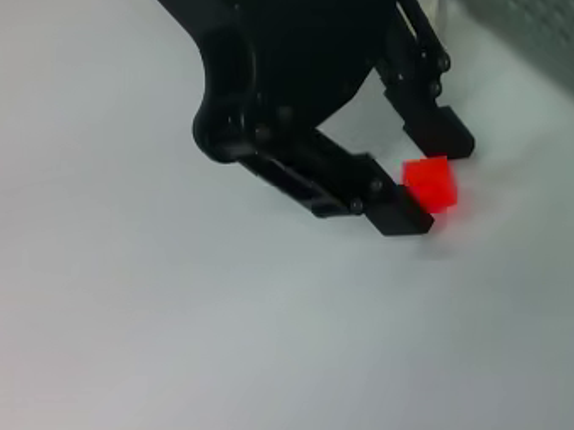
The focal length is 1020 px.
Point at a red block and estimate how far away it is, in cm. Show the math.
Location: (430, 183)
Edge pixels: (421, 159), (440, 214)
Apparent size = sqrt((440 - 421)^2 + (214 - 159)^2) = 58 px
Physical size ≈ 2.0 cm
Depth = focal length * physical size / apparent size = 1020 * 2.0 / 58 = 35.2 cm
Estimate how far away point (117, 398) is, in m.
0.329
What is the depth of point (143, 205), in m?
0.390
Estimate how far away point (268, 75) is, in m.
0.270
